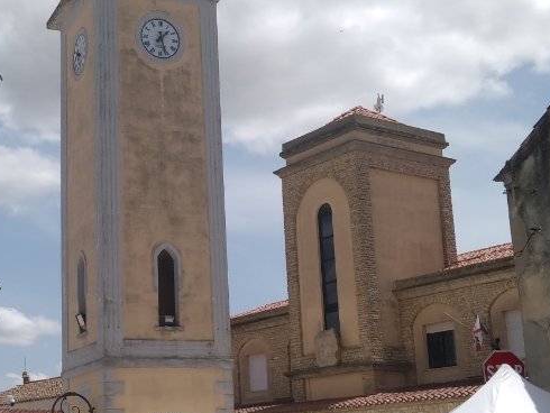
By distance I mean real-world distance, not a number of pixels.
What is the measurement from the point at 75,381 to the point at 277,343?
43.5 feet

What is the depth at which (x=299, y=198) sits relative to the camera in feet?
115

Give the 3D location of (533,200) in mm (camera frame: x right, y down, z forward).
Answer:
(3490, -71, 14059)

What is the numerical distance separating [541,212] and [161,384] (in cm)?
1173

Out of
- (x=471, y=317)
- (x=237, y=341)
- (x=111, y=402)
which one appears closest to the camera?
(x=111, y=402)

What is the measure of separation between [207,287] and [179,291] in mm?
742

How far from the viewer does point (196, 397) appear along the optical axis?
2343cm

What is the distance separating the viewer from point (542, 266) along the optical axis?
13.8 meters

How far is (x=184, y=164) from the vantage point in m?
24.8

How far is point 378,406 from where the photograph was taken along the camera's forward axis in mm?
28564

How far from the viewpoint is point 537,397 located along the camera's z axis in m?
11.3

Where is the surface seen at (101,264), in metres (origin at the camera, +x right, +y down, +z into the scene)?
(-4.06, 1.35, 23.10)

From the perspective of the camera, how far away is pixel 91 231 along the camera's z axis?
2384cm

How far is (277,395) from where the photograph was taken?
35993mm

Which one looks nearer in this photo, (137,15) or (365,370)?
(137,15)

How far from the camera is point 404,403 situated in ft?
91.0

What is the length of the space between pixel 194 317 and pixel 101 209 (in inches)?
136

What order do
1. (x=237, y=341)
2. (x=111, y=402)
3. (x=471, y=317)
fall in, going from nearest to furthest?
(x=111, y=402) → (x=471, y=317) → (x=237, y=341)

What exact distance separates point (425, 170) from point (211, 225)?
40.6 ft

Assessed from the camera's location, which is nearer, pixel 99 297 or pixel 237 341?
pixel 99 297

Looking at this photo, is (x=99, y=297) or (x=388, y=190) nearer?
(x=99, y=297)

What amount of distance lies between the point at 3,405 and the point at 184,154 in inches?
922

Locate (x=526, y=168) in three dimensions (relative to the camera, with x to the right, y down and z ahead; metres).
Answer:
(3.44, -0.50, 14.25)
